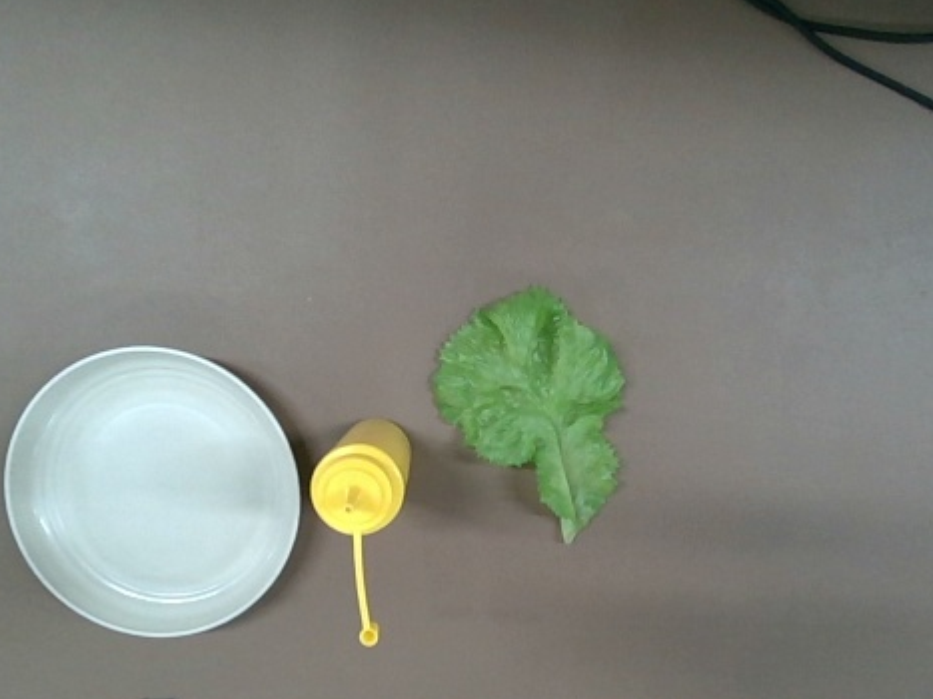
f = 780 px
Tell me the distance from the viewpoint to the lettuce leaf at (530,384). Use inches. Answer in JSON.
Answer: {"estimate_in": 20.2}
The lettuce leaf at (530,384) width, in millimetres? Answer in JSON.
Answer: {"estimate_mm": 142}
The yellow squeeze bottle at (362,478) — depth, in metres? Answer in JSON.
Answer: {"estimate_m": 0.382}
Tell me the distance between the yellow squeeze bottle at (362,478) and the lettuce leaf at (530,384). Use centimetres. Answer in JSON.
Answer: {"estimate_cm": 17.0}
